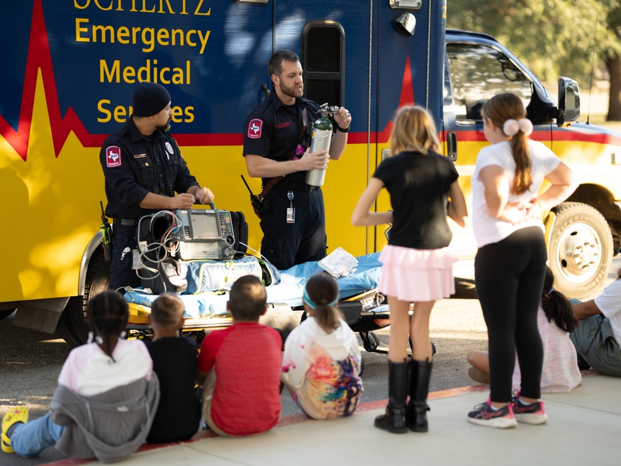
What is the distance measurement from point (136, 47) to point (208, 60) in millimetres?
537

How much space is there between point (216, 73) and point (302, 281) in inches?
65.3

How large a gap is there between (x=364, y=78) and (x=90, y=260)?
2493 mm

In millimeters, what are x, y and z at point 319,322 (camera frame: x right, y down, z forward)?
(47, 459, 5024)

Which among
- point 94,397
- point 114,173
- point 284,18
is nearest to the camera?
point 94,397

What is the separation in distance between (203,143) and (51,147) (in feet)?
3.58

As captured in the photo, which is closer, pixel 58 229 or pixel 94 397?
pixel 94 397

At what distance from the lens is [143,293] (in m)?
5.97

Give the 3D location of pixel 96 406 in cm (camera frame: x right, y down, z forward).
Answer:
(-95, 77, 433)

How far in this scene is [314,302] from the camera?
503 centimetres

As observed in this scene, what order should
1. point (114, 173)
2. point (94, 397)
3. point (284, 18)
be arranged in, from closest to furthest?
1. point (94, 397)
2. point (114, 173)
3. point (284, 18)

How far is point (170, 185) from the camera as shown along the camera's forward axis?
6.37m

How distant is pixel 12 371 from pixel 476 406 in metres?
3.38

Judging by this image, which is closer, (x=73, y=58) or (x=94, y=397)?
(x=94, y=397)

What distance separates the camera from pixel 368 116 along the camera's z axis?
756 cm

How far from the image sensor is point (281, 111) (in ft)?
22.0

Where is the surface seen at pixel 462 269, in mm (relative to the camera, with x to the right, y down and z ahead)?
(1337, 320, 8646)

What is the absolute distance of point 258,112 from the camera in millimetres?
6622

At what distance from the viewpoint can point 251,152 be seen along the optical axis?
660 centimetres

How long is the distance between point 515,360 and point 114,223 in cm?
266

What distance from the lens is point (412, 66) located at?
7.70 metres

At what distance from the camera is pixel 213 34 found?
692 centimetres

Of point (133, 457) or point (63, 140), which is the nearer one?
point (133, 457)
